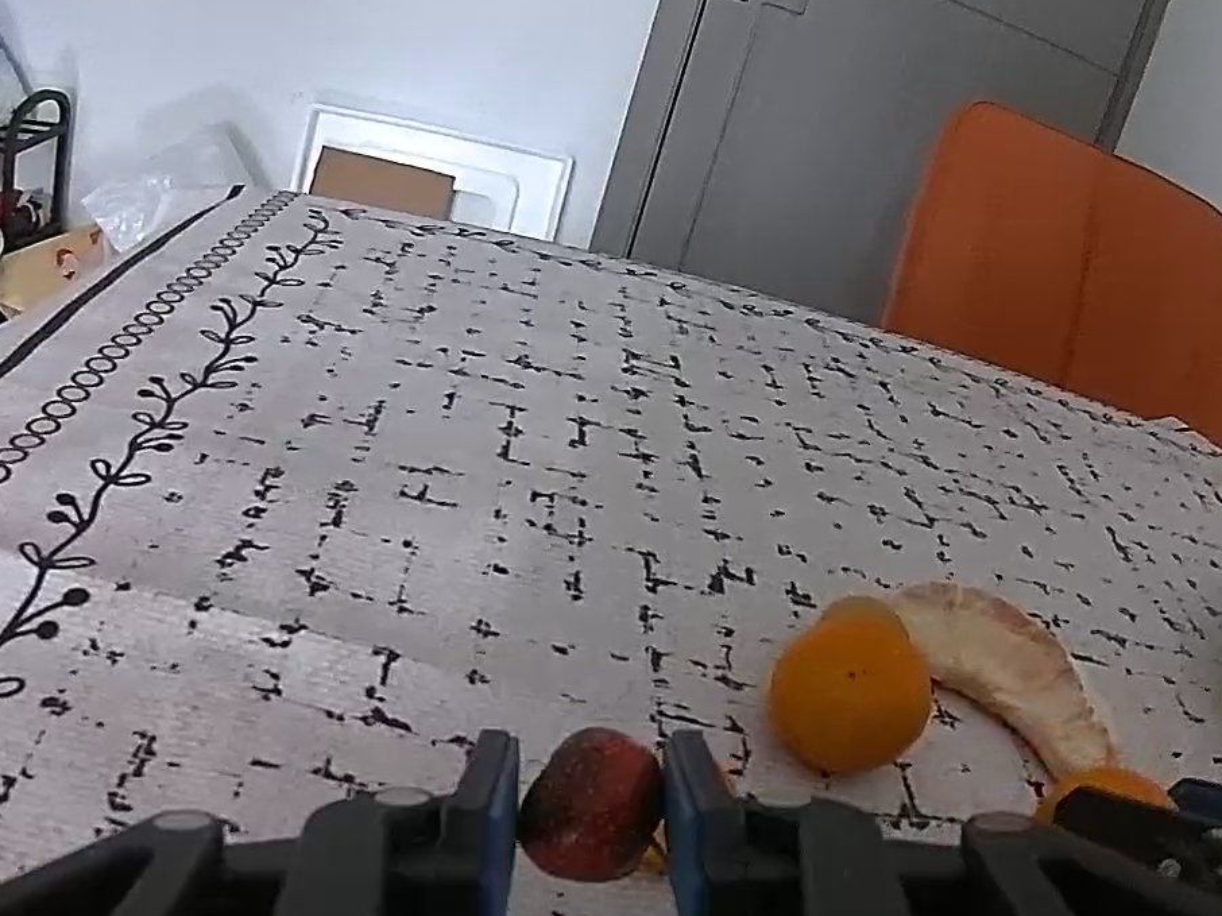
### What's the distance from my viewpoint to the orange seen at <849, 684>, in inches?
Maybe 8.9 inches.

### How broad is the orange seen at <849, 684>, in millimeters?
Close to 39 millimeters.

